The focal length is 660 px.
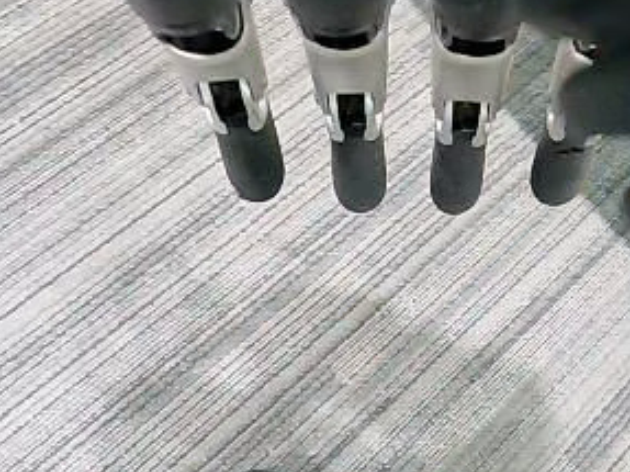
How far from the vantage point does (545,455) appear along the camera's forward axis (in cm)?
50.0

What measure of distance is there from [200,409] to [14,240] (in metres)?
0.190

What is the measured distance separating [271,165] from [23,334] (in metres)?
0.411

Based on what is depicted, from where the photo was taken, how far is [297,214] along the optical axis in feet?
1.828

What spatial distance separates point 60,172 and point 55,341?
13.3 centimetres

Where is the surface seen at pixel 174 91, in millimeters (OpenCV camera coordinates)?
(-110, -116, 586)

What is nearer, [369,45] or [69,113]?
[369,45]

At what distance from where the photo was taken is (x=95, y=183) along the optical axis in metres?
0.562

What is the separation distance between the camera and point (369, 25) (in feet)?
0.472

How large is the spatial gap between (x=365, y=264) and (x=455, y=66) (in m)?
0.404

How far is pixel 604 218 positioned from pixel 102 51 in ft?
1.470

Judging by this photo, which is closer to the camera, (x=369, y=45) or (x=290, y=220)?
(x=369, y=45)

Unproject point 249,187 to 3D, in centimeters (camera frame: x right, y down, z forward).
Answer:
(-1.7, -1.3, 18.8)

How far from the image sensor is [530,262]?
550 millimetres

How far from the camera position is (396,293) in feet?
1.769

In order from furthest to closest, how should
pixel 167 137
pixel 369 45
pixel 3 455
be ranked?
pixel 167 137
pixel 3 455
pixel 369 45

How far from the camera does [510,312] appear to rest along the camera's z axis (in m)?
0.536

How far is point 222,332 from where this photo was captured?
52.7 cm

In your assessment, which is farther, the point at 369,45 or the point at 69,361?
the point at 69,361

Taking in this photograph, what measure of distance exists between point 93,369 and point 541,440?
351 millimetres

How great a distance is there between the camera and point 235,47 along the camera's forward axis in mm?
140

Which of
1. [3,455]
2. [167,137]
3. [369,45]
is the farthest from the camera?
[167,137]

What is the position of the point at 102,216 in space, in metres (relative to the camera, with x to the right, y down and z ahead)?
(-0.161, -0.013, 0.554)
